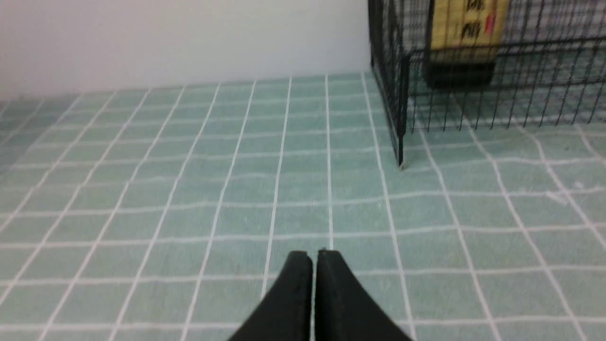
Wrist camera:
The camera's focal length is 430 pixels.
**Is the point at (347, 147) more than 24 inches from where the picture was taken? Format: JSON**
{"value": false}

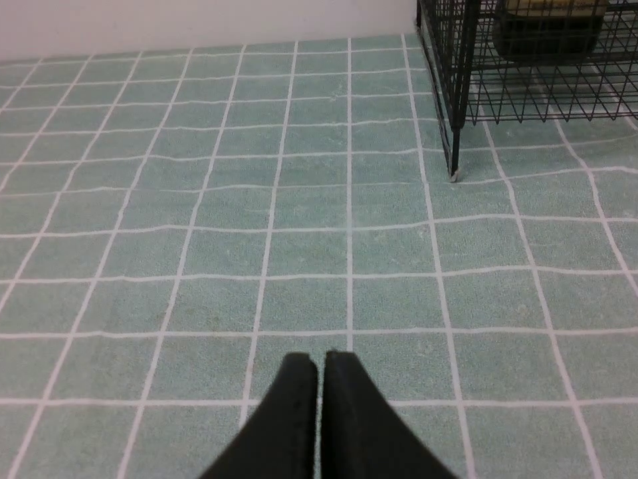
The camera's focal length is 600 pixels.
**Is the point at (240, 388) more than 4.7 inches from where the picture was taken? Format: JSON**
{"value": true}

